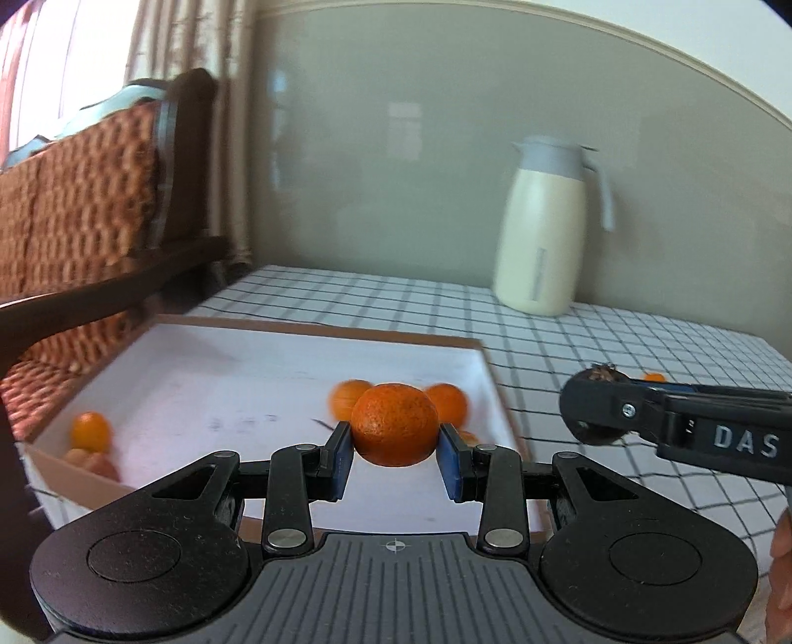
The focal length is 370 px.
the small round orange fruit at 394,419 aperture needed:
3.3 centimeters
the cream thermos jug at 543,229 or the small round orange fruit at 394,419 farther away:
the cream thermos jug
